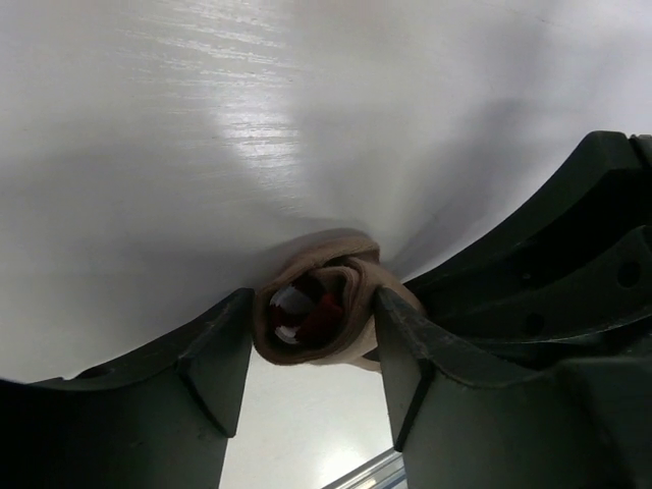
By my estimate, the spot at pixel 437,307 is 0.162 meters from the camera.
The camera sees the spot at pixel 607,66 at a depth of 0.208 meters.
The spot at pixel 480,74 lies at roughly 0.158 meters from the camera.
Between the spot at pixel 607,66 and the spot at pixel 267,63, the distance is 0.196 meters.
In the comparison between the spot at pixel 549,82 and the spot at pixel 267,63, the closer to the camera is the spot at pixel 267,63.
The distance between the lens and the spot at pixel 467,373 is 0.069 meters.
